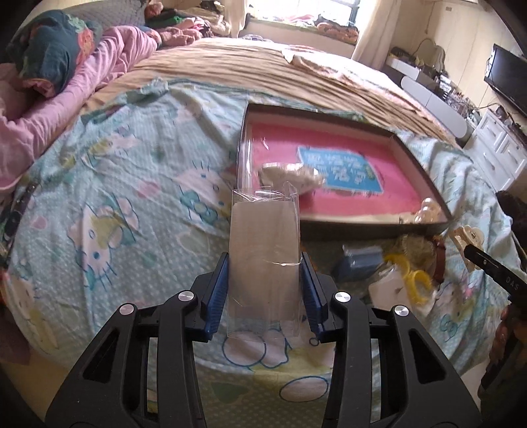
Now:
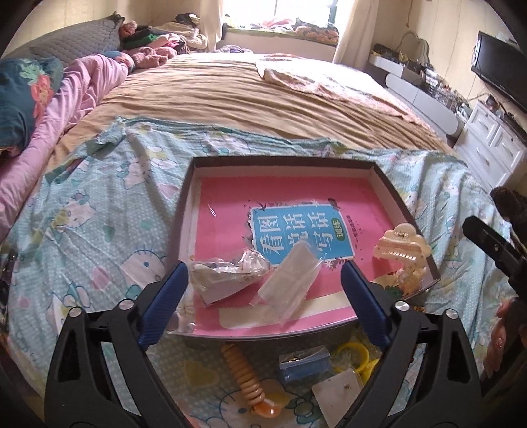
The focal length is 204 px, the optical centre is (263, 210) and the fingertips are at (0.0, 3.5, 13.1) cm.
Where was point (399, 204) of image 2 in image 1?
[416, 165]
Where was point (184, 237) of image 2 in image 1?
[244, 157]
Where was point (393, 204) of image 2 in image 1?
[410, 166]
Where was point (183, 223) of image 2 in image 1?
[243, 147]
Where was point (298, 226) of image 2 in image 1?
[338, 164]
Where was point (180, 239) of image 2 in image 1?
[242, 157]
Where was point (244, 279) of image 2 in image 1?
[305, 182]
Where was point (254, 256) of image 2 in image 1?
[311, 168]
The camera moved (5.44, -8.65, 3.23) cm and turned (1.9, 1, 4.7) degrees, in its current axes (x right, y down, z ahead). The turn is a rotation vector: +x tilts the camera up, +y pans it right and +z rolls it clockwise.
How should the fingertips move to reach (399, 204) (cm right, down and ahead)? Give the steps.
Match in image 1: (416, 165)
Lens distortion: too large to triangulate
Depth by eye ≈ 25.8 cm
Right of the camera ≈ 20.7 cm
Down from the camera ≈ -0.9 cm
From the fingertips = (right, down, depth) − fingertips = (20.7, -0.9, 25.8) − (0.0, 3.5, 13.1) = (20.7, -4.4, 12.7) cm
Between the fingers? no
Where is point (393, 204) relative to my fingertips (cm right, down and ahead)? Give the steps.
Match in image 1: (410, 166)
Lens distortion: too large to triangulate
Depth by eye ≈ 27.1 cm
Right of the camera ≈ 20.3 cm
Down from the camera ≈ -0.9 cm
From the fingertips = (right, down, depth) − fingertips = (20.3, -0.9, 27.1) − (0.0, 3.5, 13.1) = (20.3, -4.4, 14.0) cm
Between the fingers? no
